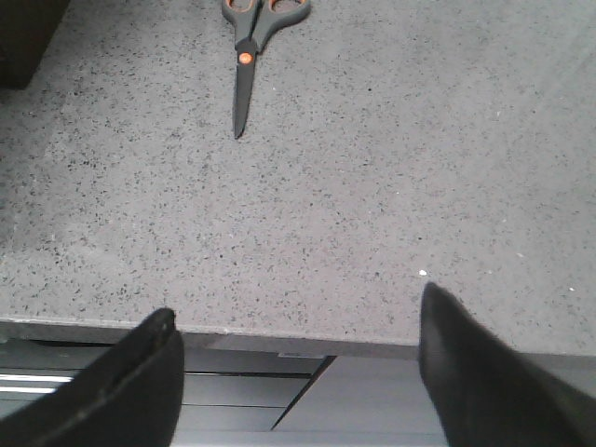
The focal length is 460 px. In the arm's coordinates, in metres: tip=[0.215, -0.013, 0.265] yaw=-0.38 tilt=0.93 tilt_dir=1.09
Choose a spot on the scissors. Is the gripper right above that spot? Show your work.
Scissors: pixel (255, 22)
Where the gripper would land: (271, 429)
Gap right in the image: about -0.020 m
Gap up in the image: about 0.329 m
Image right, in the arm's axes = (cos(yaw), sin(yaw)) = (cos(-0.38), sin(-0.38)) = (0.929, -0.371)
Image up, in the arm's axes = (-sin(yaw), cos(yaw)) = (0.371, 0.929)
Move = gap right * image right + gap up * image up = -0.020 * (0.929, -0.371) + 0.329 * (0.371, 0.929) = (0.103, 0.313) m
Target = tip + move = (0.215, -0.013) + (0.103, 0.313) = (0.318, 0.300) m
Distance to move = sqrt(0.103^2 + 0.313^2) = 0.330 m
Lined up (within 0.02 m)? 0.330 >= 0.02, so no
